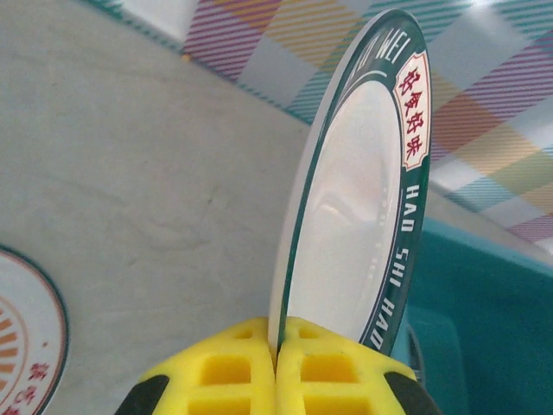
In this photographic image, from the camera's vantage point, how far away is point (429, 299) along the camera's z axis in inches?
17.66

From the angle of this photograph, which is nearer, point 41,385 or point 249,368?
point 249,368

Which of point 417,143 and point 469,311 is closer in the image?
point 417,143

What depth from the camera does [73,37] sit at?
401mm

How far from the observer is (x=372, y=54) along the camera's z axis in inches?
4.60

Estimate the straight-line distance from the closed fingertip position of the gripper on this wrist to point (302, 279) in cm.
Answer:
5.1

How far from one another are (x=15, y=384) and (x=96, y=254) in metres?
0.117

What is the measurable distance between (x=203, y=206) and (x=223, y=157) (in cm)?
7.5

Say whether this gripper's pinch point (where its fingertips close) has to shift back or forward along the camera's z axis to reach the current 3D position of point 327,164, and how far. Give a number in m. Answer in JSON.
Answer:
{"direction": "forward", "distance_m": 0.044}

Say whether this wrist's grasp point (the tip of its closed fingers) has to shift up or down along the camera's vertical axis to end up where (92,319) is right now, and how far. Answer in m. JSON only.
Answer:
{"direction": "down", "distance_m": 0.066}

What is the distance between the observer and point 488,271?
0.345m

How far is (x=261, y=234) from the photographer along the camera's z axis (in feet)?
1.383

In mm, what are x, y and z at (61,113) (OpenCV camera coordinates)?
(-226, -102, 361)

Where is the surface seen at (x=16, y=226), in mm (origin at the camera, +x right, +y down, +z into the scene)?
(-232, 17, 305)

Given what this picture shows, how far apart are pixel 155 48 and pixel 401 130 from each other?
39.5 centimetres

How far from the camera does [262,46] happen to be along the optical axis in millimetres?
455

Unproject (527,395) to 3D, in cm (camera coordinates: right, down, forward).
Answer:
(30.8, 22.5, 40.6)

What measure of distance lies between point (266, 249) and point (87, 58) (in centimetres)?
31.2

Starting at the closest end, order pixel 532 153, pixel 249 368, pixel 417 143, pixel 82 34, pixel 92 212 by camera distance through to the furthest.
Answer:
pixel 249 368
pixel 417 143
pixel 92 212
pixel 82 34
pixel 532 153

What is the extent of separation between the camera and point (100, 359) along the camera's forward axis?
298 millimetres

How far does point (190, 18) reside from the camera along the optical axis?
1.446 ft

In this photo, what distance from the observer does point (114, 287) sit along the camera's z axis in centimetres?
32.4

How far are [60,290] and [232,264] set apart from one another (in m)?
0.170

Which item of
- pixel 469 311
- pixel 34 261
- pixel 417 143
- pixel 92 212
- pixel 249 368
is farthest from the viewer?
pixel 469 311

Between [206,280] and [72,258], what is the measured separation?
0.431 ft

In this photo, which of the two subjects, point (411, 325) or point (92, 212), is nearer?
point (92, 212)

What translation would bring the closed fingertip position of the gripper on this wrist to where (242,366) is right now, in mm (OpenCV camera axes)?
(-7, -3, -23)
